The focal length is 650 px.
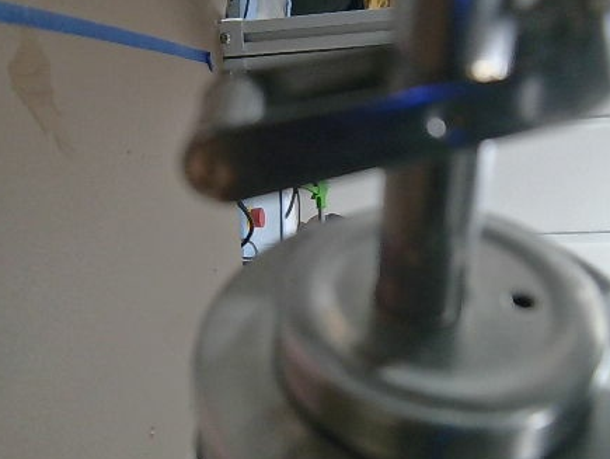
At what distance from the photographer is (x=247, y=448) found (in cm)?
11.4

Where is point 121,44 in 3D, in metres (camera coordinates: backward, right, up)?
(-0.423, -0.118, 0.119)

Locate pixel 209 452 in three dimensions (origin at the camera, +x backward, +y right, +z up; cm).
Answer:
(-11.8, -1.7, -4.1)

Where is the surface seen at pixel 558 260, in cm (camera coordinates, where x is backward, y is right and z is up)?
(-13.6, 5.4, -0.7)

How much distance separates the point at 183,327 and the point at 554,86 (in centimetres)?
44.1

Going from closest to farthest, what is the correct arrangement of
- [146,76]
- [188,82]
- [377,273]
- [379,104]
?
[379,104], [377,273], [146,76], [188,82]

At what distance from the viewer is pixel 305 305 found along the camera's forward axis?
0.127 metres

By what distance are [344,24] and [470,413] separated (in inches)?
19.97

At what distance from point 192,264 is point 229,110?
0.437 metres

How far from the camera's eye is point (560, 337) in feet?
0.395

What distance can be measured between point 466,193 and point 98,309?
316mm

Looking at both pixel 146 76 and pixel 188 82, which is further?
pixel 188 82

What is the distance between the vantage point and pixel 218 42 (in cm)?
59.3

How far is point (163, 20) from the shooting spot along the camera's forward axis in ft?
1.595

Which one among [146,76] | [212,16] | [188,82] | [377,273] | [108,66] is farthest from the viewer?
[212,16]

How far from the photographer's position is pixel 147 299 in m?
0.451

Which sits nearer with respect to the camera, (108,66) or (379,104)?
(379,104)

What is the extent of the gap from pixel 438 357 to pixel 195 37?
0.482m

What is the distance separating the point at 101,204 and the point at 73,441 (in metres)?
0.136

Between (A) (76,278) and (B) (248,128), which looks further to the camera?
(A) (76,278)

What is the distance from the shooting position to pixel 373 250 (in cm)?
13.8

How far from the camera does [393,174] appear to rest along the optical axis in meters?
0.115

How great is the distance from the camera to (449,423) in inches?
4.15
